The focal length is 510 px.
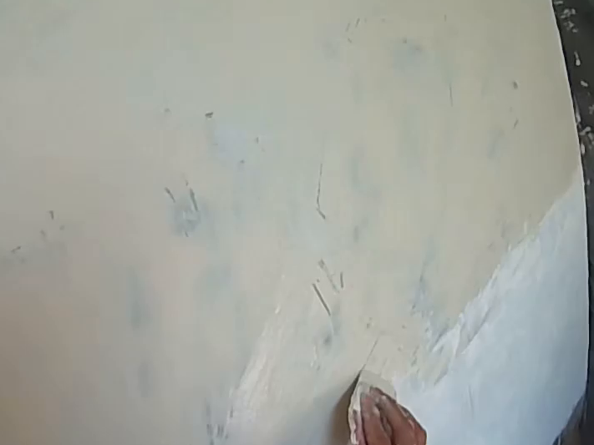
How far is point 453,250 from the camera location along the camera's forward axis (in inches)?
21.92

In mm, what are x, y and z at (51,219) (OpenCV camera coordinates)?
(-145, -6, 281)

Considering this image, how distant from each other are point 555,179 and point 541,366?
0.35m

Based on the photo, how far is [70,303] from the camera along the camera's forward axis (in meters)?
0.29

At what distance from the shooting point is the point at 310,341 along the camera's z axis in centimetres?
43.3

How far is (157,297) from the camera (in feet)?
1.09

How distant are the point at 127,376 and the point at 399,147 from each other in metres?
0.31

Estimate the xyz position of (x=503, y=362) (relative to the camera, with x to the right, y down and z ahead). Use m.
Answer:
(0.312, 0.199, 0.702)

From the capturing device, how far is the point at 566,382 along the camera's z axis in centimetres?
96.4

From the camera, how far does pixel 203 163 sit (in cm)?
34.5

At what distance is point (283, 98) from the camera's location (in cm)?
38.2

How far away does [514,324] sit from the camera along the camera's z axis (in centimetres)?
70.3

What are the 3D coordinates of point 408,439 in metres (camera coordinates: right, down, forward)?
(0.105, 0.198, 0.437)

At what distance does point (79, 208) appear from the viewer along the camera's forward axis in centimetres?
29.2
